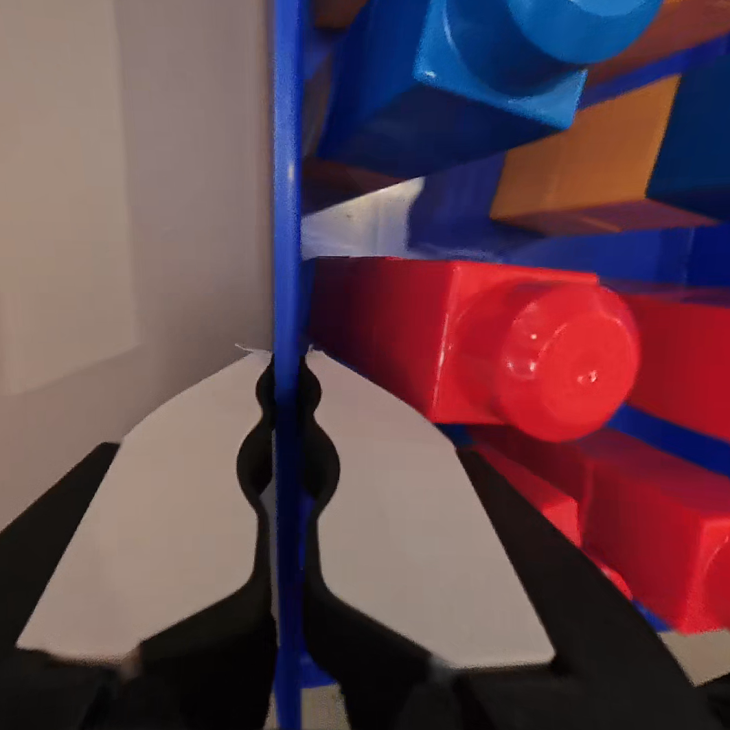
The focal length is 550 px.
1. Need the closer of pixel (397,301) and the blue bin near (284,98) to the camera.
blue bin near (284,98)
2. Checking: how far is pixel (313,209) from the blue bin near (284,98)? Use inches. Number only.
3.8
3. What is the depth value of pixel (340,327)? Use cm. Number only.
17.4
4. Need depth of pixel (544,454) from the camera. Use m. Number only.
0.186
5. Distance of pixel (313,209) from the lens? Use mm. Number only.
198
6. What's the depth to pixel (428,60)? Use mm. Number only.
93
